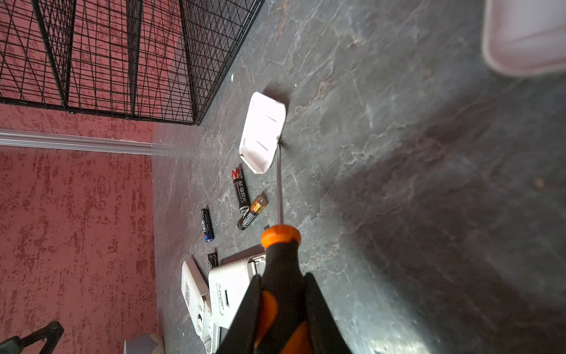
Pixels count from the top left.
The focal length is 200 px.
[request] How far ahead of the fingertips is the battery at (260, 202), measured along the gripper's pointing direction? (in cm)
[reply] 7.4 centimeters
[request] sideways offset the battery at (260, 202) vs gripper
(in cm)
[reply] left 1.4 centimeters
